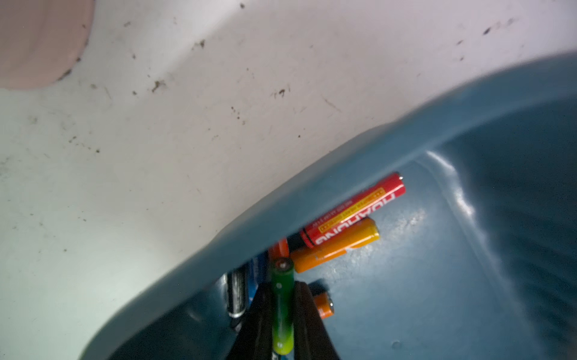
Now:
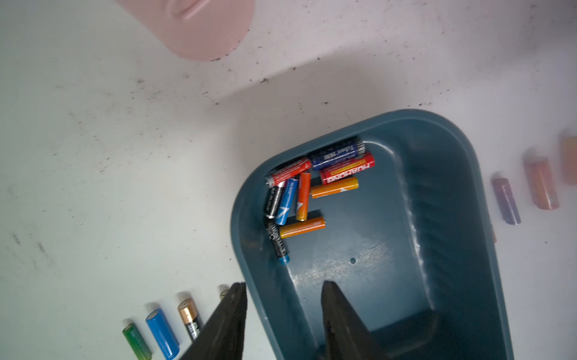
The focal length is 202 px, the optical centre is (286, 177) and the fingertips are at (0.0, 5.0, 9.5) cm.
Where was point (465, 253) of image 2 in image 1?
out of view
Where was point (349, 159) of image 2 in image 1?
[352, 198]
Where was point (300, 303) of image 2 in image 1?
out of view
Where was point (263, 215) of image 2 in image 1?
[225, 315]
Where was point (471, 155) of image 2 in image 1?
out of view
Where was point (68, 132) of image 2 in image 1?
out of view
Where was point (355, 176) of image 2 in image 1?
[368, 221]
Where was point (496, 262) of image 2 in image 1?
out of view
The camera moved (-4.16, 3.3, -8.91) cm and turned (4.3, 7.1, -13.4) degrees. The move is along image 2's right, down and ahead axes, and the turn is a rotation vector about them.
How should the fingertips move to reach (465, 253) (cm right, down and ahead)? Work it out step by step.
In image 1: out of view, so can't triangulate
Depth by eye ≈ 15.8 cm
Right of the camera ≈ 14.1 cm
Down from the camera ≈ 5.6 cm
Offset = (right, down, depth) - fingertips = (14.1, 5.6, 15.8) - (0.0, 5.0, 9.5) = (14.1, 0.6, 6.3) cm
Would closing now pinch that exact spot? no
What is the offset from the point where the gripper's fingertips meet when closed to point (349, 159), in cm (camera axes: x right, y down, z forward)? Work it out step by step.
In image 1: (352, 198)
Lens distortion: small
With the camera's turn undone = (352, 198) rotated by (-4.3, -7.1, 13.4) degrees = (318, 224)
Parallax in y = 224 - 159 = 65 px
Pixels from centre = 224 - 177 = 47 px
Depth = (focal length · move down - pixels from centre · move ahead) / parallax = (202 · 3.3 - 47 · (-8.91)) / 65 = (666.6 - (-418.77)) / 65 = 1085.37 / 65 = 16.7 cm
Right of the camera = (x - centre x) · depth / focal length = (349 - 286) · 16.7 / 202 = 5.2 cm
Down from the camera = (y - centre y) · depth / focal length = (159 - 177) · 16.7 / 202 = -1.5 cm
Offset = (right, down, depth) - fingertips = (5.2, -1.5, 16.7) - (0.0, 5.0, 9.5) = (5.2, -6.5, 7.2) cm
Would closing now pinch that exact spot? no
